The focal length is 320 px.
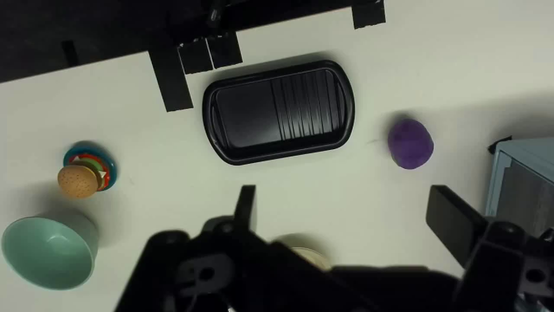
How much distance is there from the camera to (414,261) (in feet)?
2.29

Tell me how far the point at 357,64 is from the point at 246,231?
482 millimetres

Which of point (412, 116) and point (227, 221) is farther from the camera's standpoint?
point (412, 116)

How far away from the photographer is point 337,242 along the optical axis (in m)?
0.68

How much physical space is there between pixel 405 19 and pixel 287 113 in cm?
24.2

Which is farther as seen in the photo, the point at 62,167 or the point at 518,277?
the point at 62,167

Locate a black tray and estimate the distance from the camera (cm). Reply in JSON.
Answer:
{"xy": [255, 115], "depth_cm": 57.1}

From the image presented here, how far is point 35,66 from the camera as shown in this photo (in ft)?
4.49

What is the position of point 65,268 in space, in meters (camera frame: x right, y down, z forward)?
(-0.443, 0.229, 0.660)

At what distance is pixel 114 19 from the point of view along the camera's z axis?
4.190ft

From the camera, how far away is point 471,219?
0.414 ft

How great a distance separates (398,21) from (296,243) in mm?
464

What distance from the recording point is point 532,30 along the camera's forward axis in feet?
1.67

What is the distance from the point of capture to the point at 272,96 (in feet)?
1.83

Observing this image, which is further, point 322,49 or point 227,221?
point 322,49

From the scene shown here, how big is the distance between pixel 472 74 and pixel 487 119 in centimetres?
9.2

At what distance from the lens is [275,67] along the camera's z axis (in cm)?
54.1

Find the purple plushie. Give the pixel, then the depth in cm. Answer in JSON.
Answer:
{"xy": [410, 144], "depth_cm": 53.6}

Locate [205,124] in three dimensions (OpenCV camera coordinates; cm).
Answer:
(-13.0, -5.9, 56.6)
